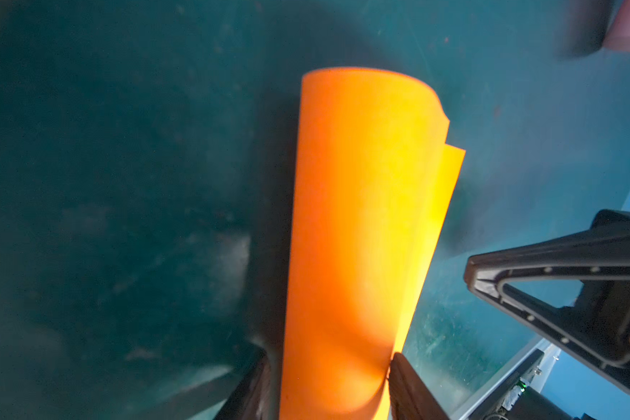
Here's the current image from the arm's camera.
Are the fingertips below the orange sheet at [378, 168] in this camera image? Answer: Yes
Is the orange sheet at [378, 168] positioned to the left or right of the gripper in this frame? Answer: Right
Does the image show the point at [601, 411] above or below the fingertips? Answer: Below
